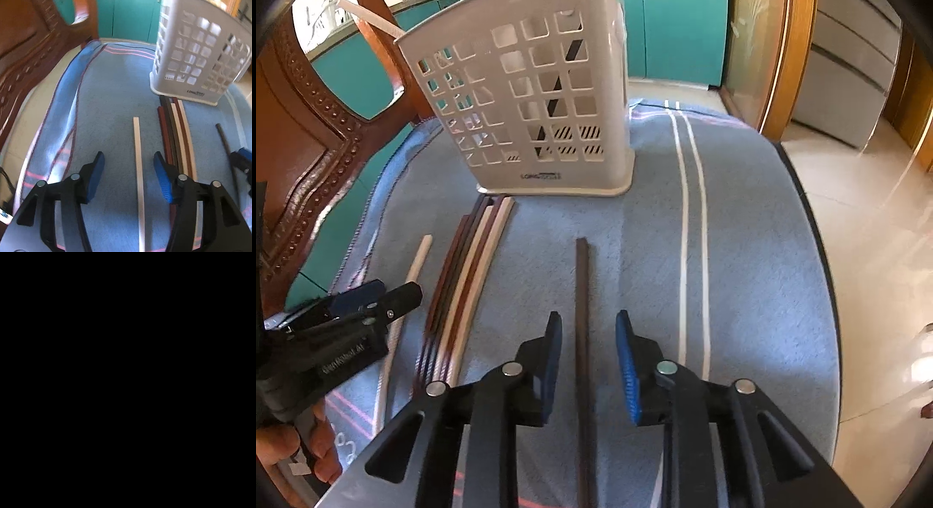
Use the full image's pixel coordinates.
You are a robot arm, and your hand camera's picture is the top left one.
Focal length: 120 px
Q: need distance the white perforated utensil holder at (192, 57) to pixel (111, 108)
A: The straight-line distance between the white perforated utensil holder at (192, 57) and pixel (111, 108) is 119 mm.
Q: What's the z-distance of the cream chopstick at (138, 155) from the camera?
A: The z-distance from the camera to the cream chopstick at (138, 155) is 122 mm.
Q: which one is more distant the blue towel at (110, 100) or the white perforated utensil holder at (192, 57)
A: Between the blue towel at (110, 100) and the white perforated utensil holder at (192, 57), the one lying at greater depth is the blue towel.
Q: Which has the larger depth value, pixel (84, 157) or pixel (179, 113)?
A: Comparing pixel (84, 157) with pixel (179, 113), the object at greater depth is pixel (179, 113).
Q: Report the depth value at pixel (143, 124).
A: Pixel (143, 124) has a depth from the camera of 142 mm.
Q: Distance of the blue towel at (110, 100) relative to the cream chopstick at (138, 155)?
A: Taking depth into account, the cream chopstick at (138, 155) and the blue towel at (110, 100) are 78 mm apart.
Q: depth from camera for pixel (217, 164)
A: Pixel (217, 164) has a depth from the camera of 119 mm.
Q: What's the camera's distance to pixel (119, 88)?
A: Relative to the camera, pixel (119, 88) sits at a depth of 165 mm.
